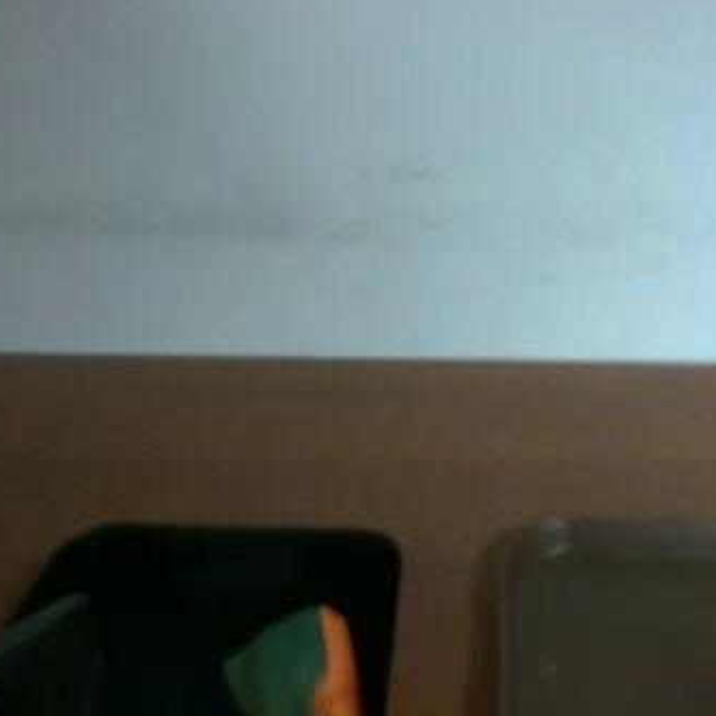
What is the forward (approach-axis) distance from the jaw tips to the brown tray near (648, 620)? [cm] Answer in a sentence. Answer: Only counting the approach direction, the brown tray is forward of the fingertip plane by 22.3 centimetres.
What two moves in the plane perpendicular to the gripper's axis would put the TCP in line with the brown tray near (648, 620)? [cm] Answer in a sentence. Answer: To center the brown tray near (648, 620) on the tool axis, the gripper moves 10.9 centimetres to the right and 22.0 centimetres down.
